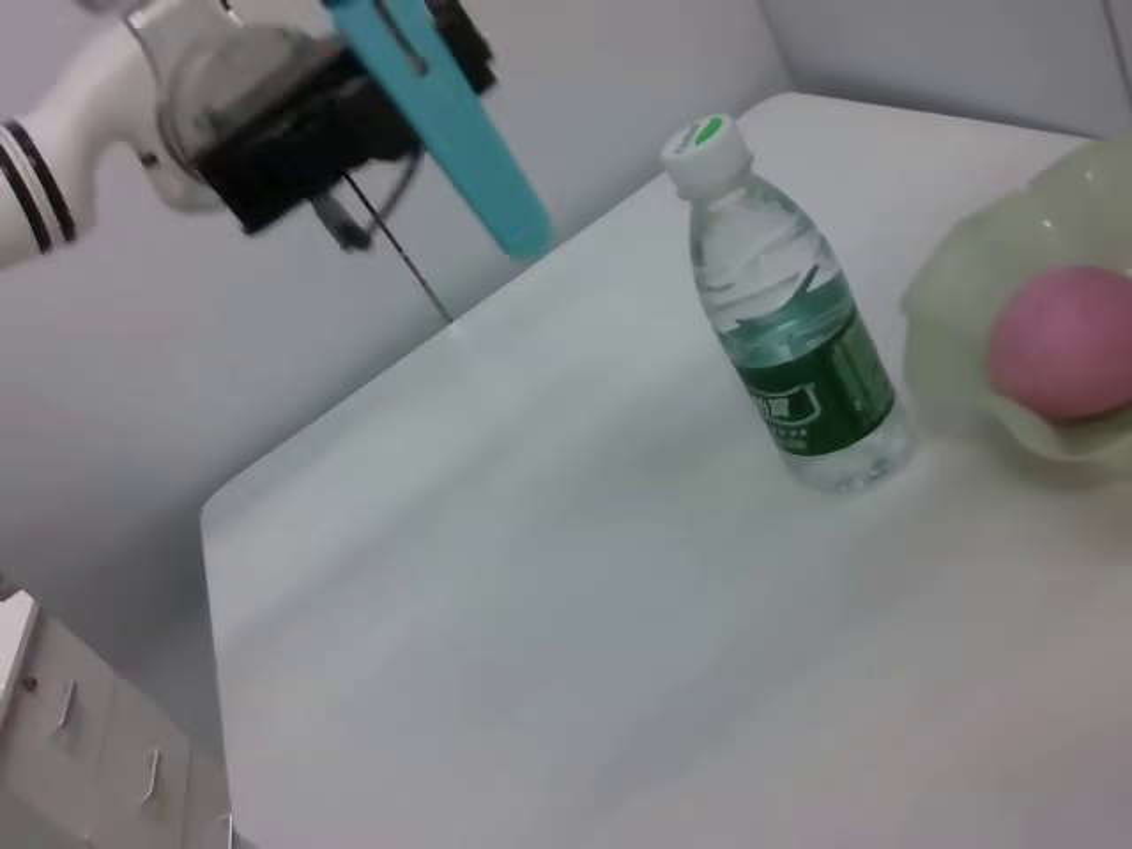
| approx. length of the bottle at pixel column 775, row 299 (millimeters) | 176 |
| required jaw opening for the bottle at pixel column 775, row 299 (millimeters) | 56 |
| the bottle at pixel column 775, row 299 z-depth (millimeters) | 432 |
